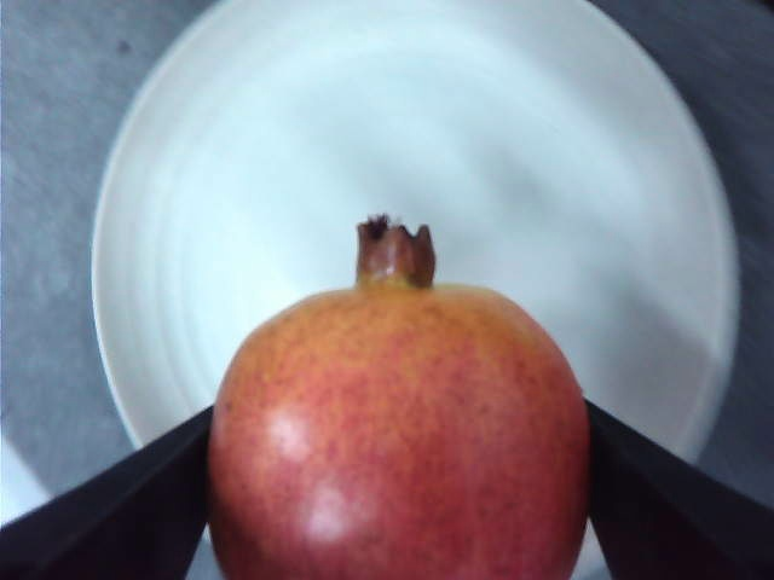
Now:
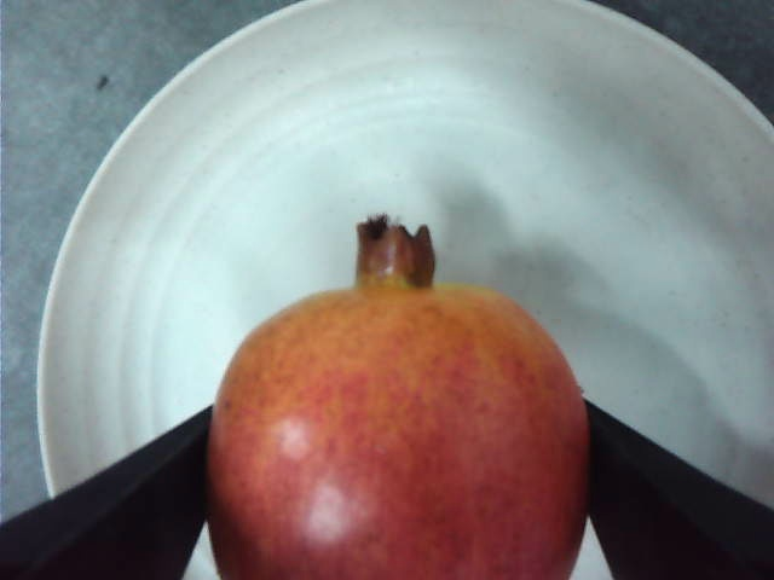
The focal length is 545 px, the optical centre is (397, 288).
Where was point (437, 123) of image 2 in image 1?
[401, 65]
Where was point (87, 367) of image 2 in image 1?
[130, 278]
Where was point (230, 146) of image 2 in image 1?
[234, 93]
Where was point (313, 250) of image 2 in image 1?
[307, 176]
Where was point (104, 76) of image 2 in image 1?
[125, 42]
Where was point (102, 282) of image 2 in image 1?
[137, 209]
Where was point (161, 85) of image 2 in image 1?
[173, 47]
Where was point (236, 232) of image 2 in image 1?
[243, 165]
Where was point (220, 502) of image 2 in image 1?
on the gripper
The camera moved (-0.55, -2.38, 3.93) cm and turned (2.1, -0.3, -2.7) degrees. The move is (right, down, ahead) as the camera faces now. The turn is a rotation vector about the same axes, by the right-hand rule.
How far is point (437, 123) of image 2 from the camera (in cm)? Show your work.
In image 1: (401, 65)
Lens distortion: small
With the camera's turn undone = (401, 65) rotated by (-2.1, 0.3, 2.7) degrees = (414, 88)
Shift in y = 88 - 123 = -35 px
Pixels from centre = 88 - 288 = -200 px
Depth = (focal length * move down - pixels from centre * move ahead) / shift = (545 * (-2.38) - (-200) * 3.93) / (-35) = (-1297.1 - (-786)) / (-35) = -511.1 / (-35) = 14.6 cm
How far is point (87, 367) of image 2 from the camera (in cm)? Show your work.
In image 1: (130, 278)
Lens distortion: small
With the camera's turn undone = (130, 278) rotated by (-2.1, 0.3, 2.7) degrees = (134, 286)
Shift in y = 286 - 367 = -81 px
Pixels from centre = 286 - 288 = -2 px
Depth = (focal length * move down - pixels from centre * move ahead) / shift = (545 * (-2.38) - (-2) * 3.93) / (-81) = (-1297.1 - (-7.86)) / (-81) = -1289.24 / (-81) = 15.9 cm
